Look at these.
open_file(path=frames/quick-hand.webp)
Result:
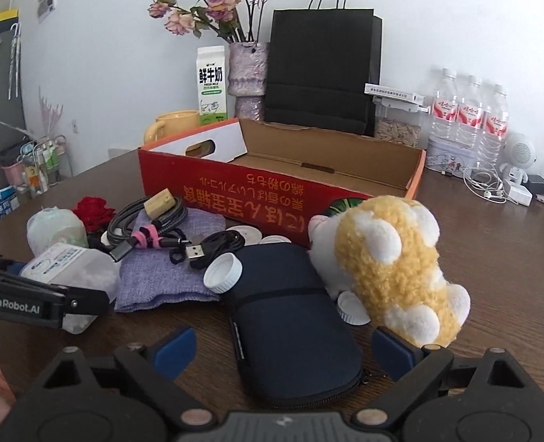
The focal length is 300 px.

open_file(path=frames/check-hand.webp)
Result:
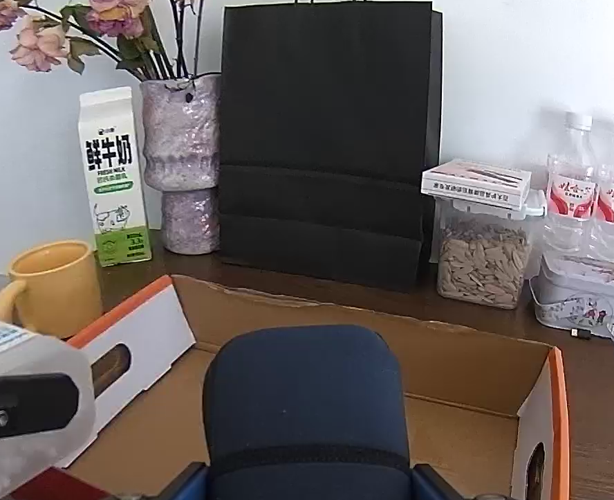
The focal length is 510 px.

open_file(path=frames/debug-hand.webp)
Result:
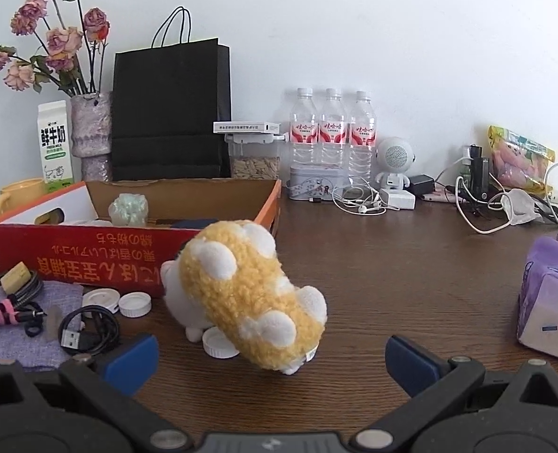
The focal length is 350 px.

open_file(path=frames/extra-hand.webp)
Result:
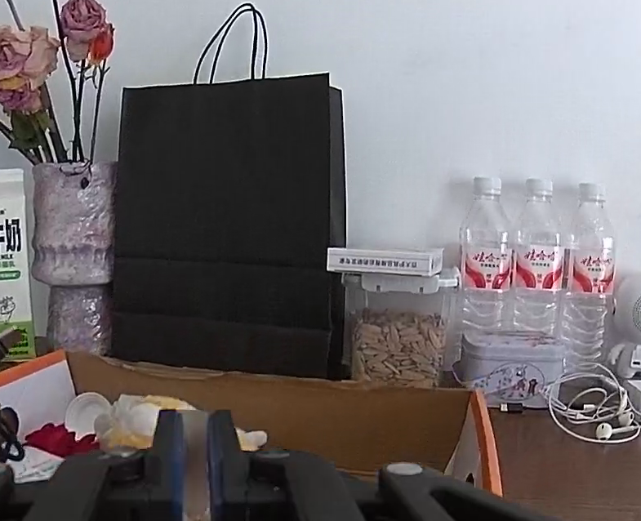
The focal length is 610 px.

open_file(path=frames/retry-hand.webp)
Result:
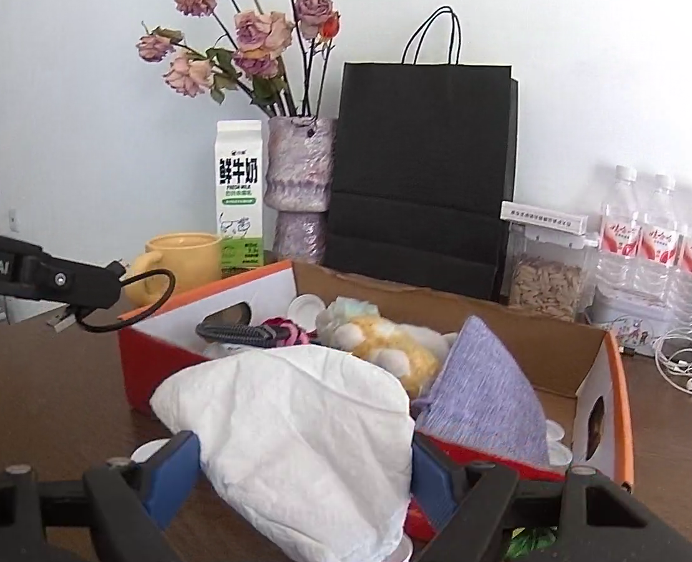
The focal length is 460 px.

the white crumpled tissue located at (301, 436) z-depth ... 13.8 centimeters
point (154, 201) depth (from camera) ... 100.6 centimeters
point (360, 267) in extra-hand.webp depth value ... 55.8 centimeters
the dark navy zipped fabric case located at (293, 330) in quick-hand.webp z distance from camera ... 16.4 centimeters
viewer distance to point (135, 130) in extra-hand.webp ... 65.8 centimeters
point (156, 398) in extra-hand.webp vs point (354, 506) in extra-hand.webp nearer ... point (354, 506) in extra-hand.webp
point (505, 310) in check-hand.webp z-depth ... 54.6 centimeters
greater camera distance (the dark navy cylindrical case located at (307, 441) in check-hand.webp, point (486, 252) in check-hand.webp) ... point (486, 252) in check-hand.webp
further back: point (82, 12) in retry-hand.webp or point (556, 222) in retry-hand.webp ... point (82, 12) in retry-hand.webp
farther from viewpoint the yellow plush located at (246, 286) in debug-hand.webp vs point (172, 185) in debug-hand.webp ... point (172, 185) in debug-hand.webp
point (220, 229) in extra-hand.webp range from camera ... 64.4 centimeters
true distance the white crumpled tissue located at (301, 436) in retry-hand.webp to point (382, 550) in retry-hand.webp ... 4.4 centimeters
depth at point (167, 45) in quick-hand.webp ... 89.7 centimeters
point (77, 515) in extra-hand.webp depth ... 6.9 centimeters
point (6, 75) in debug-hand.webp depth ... 54.6 centimeters
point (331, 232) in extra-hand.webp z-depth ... 61.9 centimeters
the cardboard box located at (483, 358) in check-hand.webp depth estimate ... 35.9 centimeters
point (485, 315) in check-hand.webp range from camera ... 53.4 centimeters
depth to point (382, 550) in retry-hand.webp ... 11.3 centimeters
